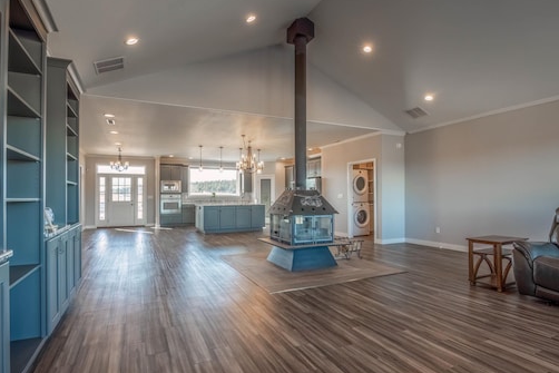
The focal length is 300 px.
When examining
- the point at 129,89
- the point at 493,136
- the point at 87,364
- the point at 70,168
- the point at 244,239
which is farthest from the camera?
the point at 244,239

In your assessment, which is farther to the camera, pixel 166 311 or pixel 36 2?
pixel 166 311

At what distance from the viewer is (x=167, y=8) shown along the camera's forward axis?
309 centimetres

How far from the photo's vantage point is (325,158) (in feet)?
30.3

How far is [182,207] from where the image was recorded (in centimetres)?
1087

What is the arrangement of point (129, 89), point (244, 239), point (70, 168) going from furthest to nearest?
1. point (244, 239)
2. point (129, 89)
3. point (70, 168)

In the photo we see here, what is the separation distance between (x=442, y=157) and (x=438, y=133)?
1.87 ft

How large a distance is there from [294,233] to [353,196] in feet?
13.0

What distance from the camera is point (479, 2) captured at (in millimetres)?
3928

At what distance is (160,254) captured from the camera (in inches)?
228

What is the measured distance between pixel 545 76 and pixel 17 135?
21.6 feet

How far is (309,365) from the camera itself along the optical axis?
2.05 m

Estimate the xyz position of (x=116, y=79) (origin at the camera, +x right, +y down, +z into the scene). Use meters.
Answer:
(-2.52, -1.64, 4.41)

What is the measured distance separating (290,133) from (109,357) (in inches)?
241

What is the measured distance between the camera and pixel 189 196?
36.9 feet

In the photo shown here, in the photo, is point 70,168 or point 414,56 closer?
point 70,168

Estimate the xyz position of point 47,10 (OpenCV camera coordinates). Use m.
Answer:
(-1.81, -1.37, 2.20)

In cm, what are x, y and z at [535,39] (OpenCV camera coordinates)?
(329, -190, 417)

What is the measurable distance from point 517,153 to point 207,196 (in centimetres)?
940

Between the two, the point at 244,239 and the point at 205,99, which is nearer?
the point at 205,99

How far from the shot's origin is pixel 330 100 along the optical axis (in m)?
6.55

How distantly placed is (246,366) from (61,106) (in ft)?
9.53

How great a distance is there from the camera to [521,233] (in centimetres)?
541
